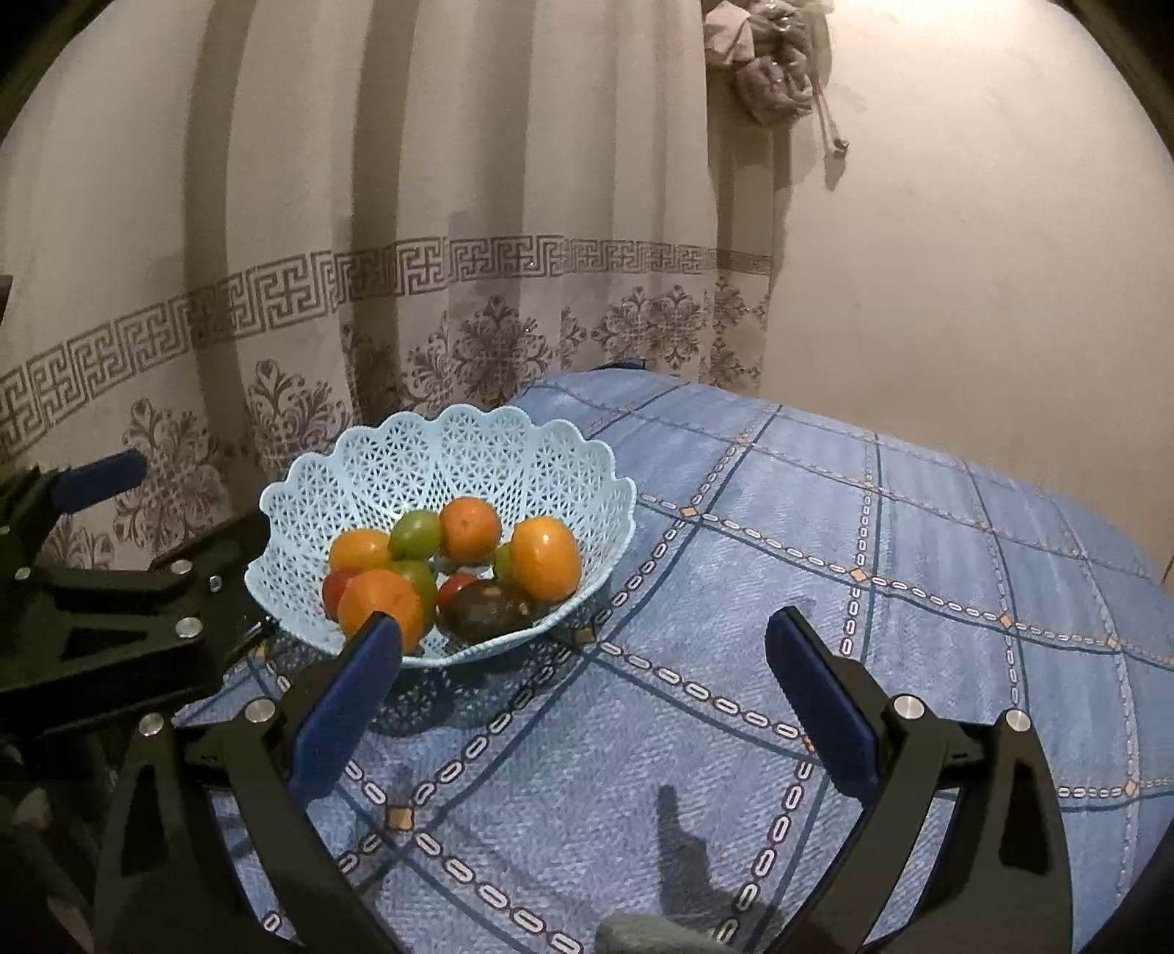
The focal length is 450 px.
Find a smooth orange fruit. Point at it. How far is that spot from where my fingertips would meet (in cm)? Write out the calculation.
Where the fingertips would meet: pixel (587, 609), depth ~ 12.9 cm
Smooth orange fruit: pixel (470, 528), depth ~ 24.2 cm
Forward = object depth - fingertip depth = 24.2 - 12.9 = 11.3 cm
Right of the fingertips ~ -6.3 cm
Down from the fingertips ~ -1.3 cm
Straight-line distance = sqrt(forward**2 + right**2 + down**2) = sqrt(11.3**2 + (-6.3)**2 + (-1.3)**2) = 13.0 cm
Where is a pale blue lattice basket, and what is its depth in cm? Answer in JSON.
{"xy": [409, 461], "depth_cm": 30.9}
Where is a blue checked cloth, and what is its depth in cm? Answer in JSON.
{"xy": [532, 793], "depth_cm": 14.7}
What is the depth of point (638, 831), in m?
0.134
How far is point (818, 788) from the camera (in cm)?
14.0
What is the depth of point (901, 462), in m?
0.389
